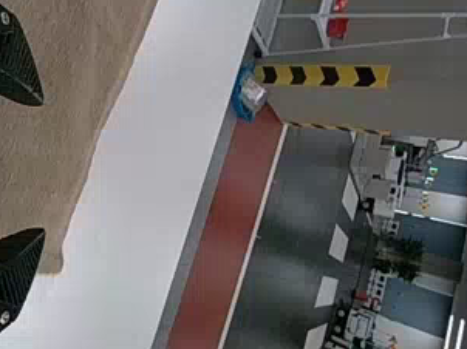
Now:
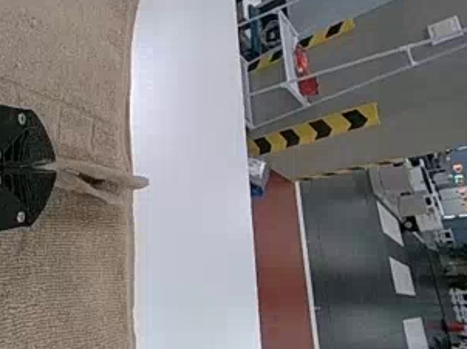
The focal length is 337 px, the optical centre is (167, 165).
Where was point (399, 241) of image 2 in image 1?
[351, 215]
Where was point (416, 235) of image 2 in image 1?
[368, 216]
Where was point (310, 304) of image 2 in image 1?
[253, 232]
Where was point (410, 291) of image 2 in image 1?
[340, 257]
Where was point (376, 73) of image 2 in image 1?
[406, 36]
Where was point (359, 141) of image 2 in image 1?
[360, 100]
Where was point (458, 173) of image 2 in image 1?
[431, 176]
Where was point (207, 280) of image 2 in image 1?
[187, 80]
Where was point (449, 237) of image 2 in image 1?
[394, 228]
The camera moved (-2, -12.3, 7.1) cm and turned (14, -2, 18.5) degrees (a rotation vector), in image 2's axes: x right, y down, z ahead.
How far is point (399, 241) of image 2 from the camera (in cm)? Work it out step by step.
In image 1: (351, 215)
Lens distortion: small
Without the rotation = (351, 215) rotated by (-14, 2, -18.5) degrees = (396, 235)
Parallax in y = 235 - 241 = -6 px, too small to triangulate
Depth by eye ≈ 677.9 cm
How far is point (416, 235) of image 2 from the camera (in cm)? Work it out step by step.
In image 1: (368, 216)
Lens distortion: small
Without the rotation = (368, 216) rotated by (-14, 2, -18.5) degrees = (414, 230)
Parallax in y = 230 - 235 = -5 px, too small to triangulate
Depth by eye ≈ 891.1 cm
